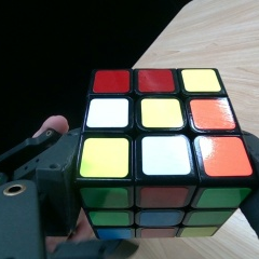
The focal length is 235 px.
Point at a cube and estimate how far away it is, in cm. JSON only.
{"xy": [162, 113], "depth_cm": 8.8}
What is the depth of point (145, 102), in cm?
9.2
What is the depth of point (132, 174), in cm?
7.3
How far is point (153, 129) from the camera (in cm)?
8.4
